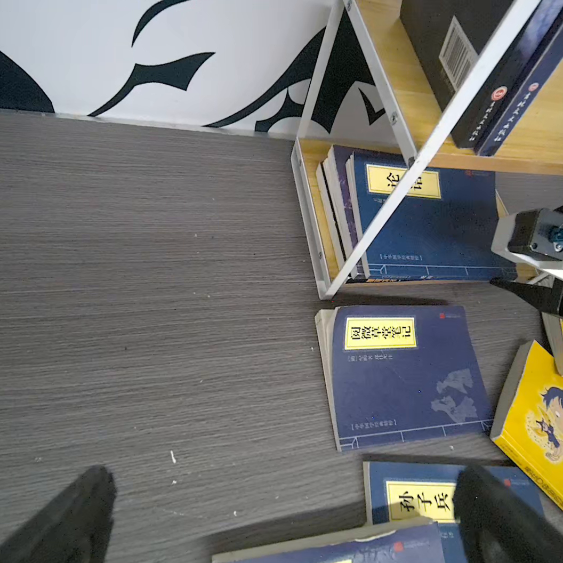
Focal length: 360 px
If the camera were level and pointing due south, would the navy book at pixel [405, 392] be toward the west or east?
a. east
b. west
b. west
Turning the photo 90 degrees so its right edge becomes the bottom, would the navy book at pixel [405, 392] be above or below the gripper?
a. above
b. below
b. below
